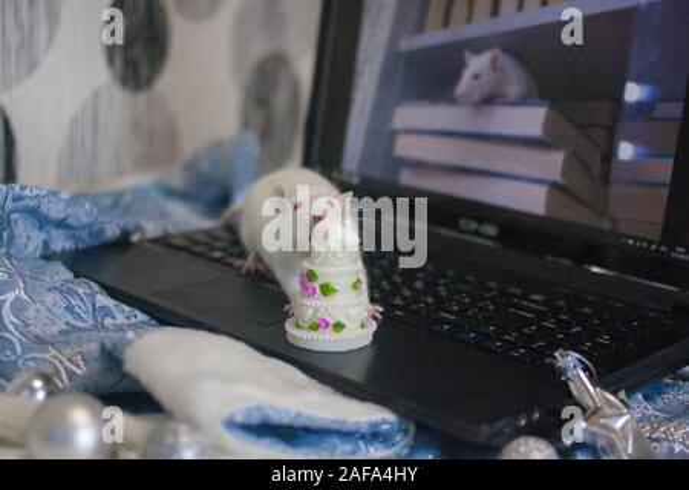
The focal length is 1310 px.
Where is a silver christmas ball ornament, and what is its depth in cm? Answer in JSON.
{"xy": [68, 429], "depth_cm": 58.0}
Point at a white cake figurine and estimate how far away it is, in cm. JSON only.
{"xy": [333, 297], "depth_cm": 67.1}
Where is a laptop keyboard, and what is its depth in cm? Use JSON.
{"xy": [480, 308], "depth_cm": 72.9}
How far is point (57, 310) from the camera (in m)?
0.71
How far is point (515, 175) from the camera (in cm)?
81.0
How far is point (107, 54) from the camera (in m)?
0.95
